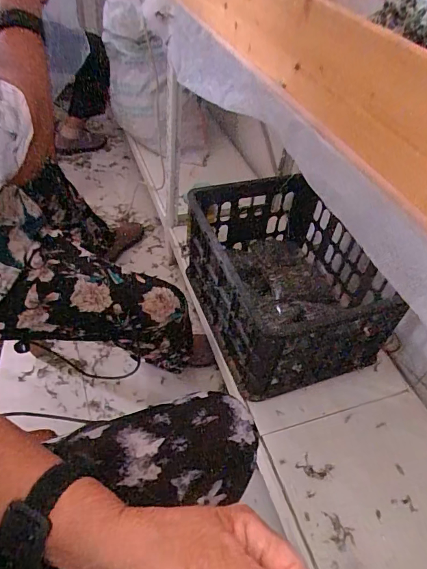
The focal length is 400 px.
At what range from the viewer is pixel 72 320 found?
0.606 metres

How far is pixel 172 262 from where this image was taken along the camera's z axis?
1342mm

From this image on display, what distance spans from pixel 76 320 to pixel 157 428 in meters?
0.236

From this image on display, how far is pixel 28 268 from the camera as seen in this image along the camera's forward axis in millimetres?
577

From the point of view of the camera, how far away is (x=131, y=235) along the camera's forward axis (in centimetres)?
143.3

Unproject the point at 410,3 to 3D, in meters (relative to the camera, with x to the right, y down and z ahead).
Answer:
(0.210, -0.301, 0.430)

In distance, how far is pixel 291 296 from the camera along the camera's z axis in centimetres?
96.2

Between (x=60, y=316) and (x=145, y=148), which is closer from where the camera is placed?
(x=60, y=316)

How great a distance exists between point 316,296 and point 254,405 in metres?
0.300

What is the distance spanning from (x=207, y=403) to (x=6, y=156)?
1.187ft

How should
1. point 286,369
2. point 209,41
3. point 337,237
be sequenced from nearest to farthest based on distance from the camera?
point 209,41 < point 286,369 < point 337,237

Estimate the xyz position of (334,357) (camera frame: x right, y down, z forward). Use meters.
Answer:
(0.264, 0.159, 0.876)

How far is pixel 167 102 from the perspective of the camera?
124.0 cm

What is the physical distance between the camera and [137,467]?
1.391 feet

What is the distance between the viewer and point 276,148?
1.378 meters

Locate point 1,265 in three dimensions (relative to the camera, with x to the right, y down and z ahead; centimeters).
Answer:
(-29.3, -2.7, 55.7)

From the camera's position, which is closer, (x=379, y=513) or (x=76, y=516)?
(x=76, y=516)

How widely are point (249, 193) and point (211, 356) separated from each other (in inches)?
17.58

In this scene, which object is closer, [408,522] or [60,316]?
[60,316]

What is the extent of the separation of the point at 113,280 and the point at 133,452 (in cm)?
28.8

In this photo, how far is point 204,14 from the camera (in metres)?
0.501

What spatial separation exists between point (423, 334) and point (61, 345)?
0.884 m

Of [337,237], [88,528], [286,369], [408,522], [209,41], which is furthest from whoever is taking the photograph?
[337,237]
